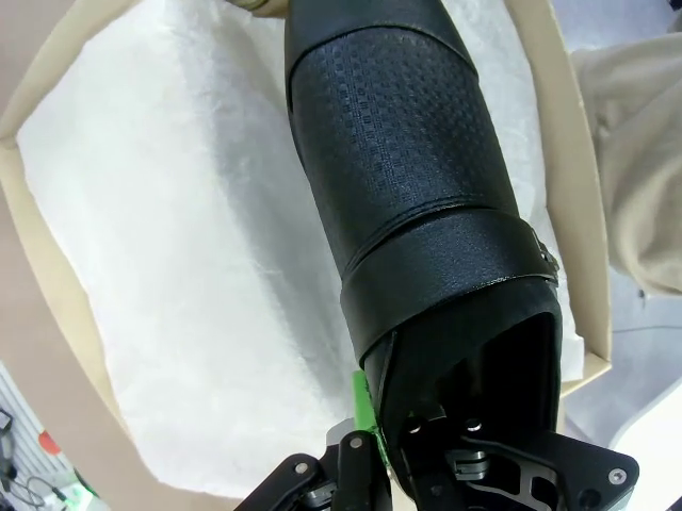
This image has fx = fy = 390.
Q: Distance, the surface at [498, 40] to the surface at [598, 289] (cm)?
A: 17.1 cm
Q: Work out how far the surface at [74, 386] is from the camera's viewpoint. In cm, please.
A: 32.9 cm
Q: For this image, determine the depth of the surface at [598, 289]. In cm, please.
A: 22.0 cm
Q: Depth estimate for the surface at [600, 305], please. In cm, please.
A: 22.2 cm
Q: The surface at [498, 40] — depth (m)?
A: 0.189 m
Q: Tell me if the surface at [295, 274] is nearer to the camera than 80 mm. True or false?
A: False
